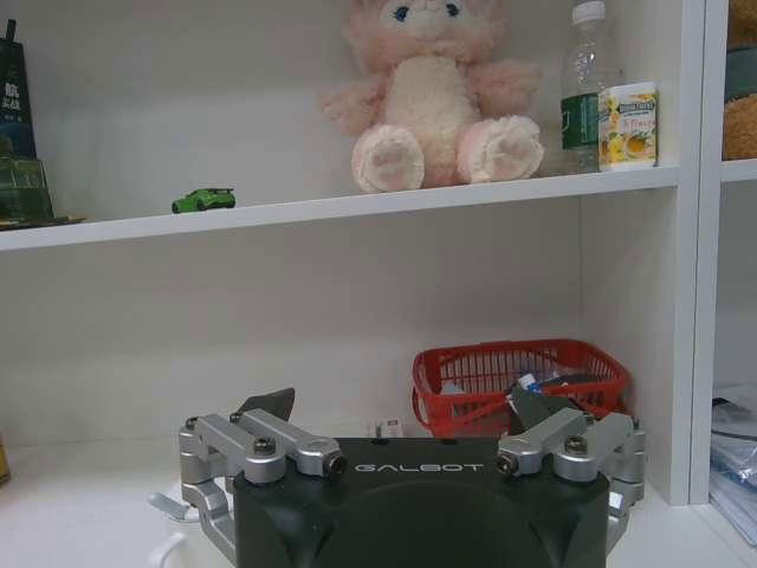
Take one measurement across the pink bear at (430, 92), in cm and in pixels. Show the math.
True span ≈ 23.9 cm
Opposite edges: (325, 98), (536, 88)
Apparent span = √((536 − 325)² + (98 − 88)²) = 211 px
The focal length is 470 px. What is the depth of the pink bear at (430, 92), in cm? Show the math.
Depth = focal length × true span / apparent span = 470 × 23.9 / 211 = 53.2 cm
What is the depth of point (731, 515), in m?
0.455
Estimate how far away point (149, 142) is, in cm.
66.8
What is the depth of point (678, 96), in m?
0.411
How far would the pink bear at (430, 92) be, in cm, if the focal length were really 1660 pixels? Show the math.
Depth = focal length × true span / apparent span = 1660 × 23.9 / 211 = 188.0 cm
